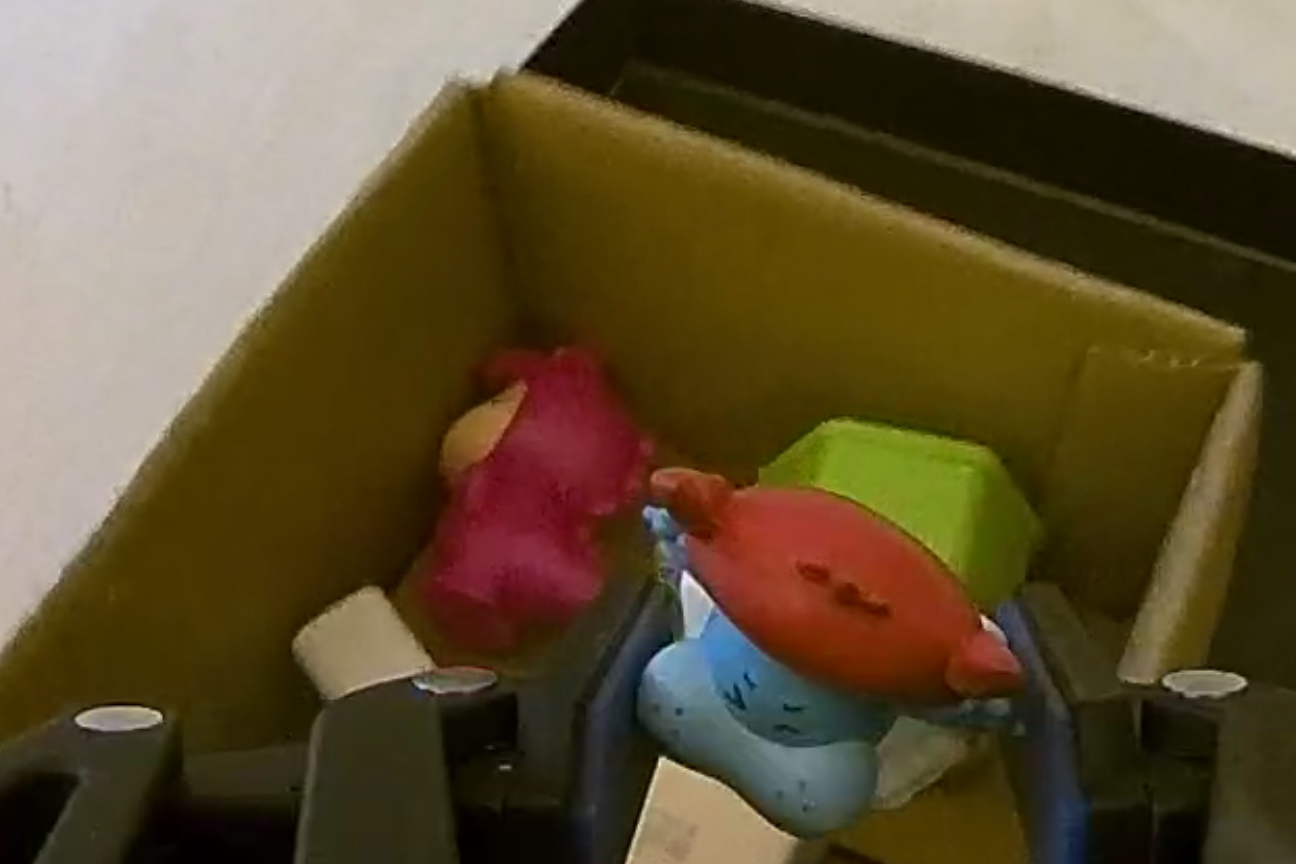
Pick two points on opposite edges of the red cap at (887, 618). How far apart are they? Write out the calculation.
Real size ≈ 2.7 cm
Endpoints: (678, 514), (1006, 678)
Apparent size = √((1006 − 678)² + (678 − 514)²) = 367 px
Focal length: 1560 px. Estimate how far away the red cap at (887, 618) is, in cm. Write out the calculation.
Distance = focal length × real size / apparent size = 1560 × 2.7 / 367 = 11.5 cm
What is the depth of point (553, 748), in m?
0.096
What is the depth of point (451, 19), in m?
0.431
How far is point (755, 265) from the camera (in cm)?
27.8
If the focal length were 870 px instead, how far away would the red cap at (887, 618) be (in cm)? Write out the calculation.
Distance = focal length × real size / apparent size = 870 × 2.7 / 367 = 6.4 cm
